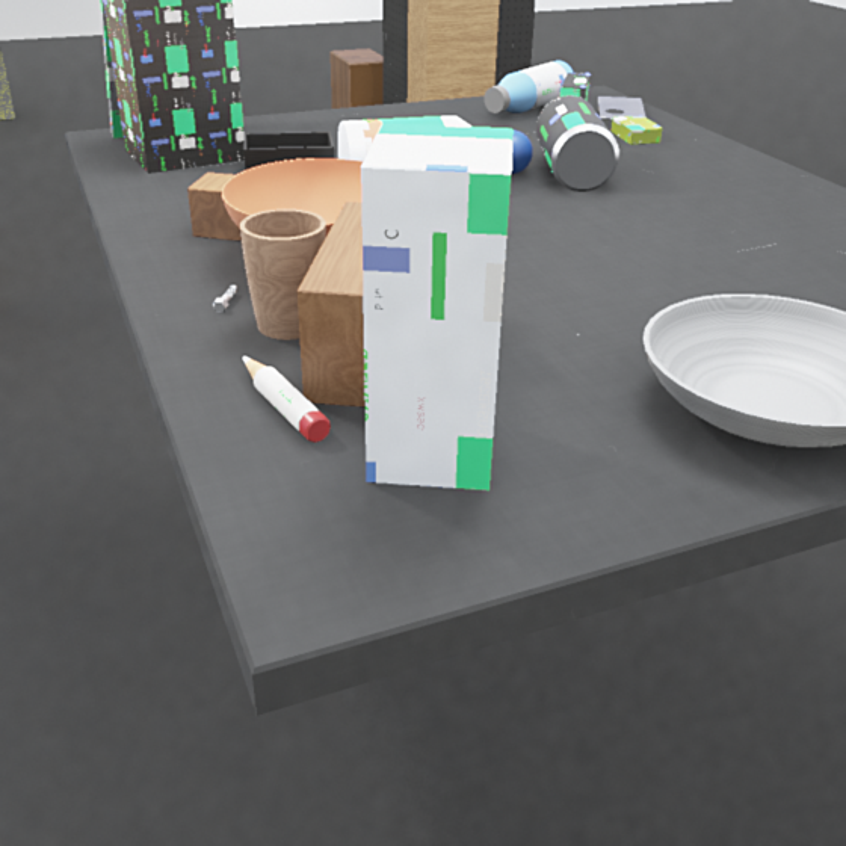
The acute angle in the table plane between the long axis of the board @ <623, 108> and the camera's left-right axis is 83 deg.
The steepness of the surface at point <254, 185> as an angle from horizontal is 67 deg.
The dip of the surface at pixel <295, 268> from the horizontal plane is 87 deg.
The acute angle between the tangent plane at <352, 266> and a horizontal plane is 0 deg.
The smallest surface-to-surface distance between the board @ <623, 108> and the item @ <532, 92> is 34 mm.
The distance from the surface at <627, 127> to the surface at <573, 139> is 206 mm.
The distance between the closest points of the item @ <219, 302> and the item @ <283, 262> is 28 mm.
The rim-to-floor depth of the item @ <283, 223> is 70 mm.
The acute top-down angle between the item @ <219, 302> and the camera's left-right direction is 81 deg.
